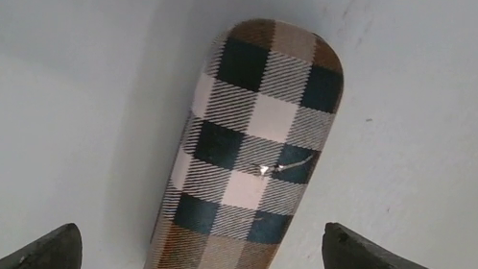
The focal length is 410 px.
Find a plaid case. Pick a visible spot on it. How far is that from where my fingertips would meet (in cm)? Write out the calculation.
Where the fingertips would meet: at (201, 232), depth ≈ 14.9 cm
Plaid case: at (270, 85), depth ≈ 16.2 cm
Forward = object depth − fingertip depth = 16.2 − 14.9 = 1.3 cm
Right of the fingertips ≈ 2.7 cm
Down from the fingertips ≈ -5.6 cm
Straight-line distance = √(forward² + right² + down²) = √(1.3² + 2.7² + (-5.6)²) = 6.4 cm
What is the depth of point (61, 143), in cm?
20.8
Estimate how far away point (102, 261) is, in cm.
24.0
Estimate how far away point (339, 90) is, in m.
0.172
